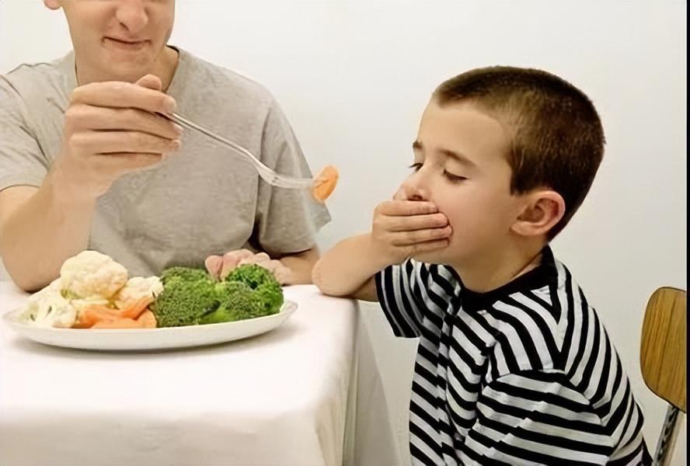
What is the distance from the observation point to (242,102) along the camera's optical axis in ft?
4.17

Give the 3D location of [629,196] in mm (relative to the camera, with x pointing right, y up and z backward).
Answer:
(498, 65, -1457)

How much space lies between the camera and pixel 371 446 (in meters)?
1.07

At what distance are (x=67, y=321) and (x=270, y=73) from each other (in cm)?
84

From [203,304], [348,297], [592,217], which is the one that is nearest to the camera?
[203,304]

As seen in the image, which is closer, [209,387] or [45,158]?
[209,387]

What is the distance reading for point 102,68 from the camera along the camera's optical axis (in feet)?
3.89

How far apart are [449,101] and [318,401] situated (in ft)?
1.40

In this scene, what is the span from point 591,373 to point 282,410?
37 cm

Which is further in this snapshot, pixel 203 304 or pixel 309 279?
pixel 309 279

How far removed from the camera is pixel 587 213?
57.9 inches

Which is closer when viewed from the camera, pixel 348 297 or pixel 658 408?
pixel 348 297

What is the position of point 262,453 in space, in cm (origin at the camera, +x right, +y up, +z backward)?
(-6, -16, -61)

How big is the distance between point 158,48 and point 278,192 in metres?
0.27

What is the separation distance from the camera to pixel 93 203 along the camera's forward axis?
1.02m

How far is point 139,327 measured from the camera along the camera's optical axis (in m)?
0.75

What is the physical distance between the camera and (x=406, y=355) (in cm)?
153

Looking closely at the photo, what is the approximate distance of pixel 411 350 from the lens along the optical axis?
1.53 meters

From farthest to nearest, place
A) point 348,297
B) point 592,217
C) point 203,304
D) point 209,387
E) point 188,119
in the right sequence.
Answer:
point 592,217 → point 188,119 → point 348,297 → point 203,304 → point 209,387

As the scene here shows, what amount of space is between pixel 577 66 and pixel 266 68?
21.5 inches

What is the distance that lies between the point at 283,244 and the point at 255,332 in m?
0.50

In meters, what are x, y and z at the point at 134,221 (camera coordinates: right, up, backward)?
(-0.31, 0.02, -1.21)

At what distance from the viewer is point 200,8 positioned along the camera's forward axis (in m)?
1.50
